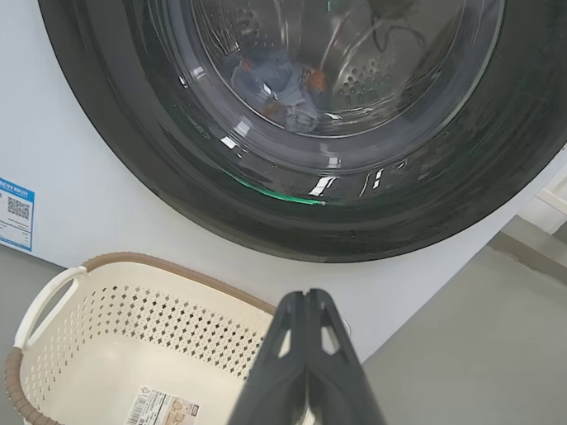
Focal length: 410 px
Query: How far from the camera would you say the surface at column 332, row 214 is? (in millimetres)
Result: 419 millimetres
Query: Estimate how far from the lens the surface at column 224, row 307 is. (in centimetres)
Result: 52.1 centimetres
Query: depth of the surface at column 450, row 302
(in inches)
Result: 36.6 inches
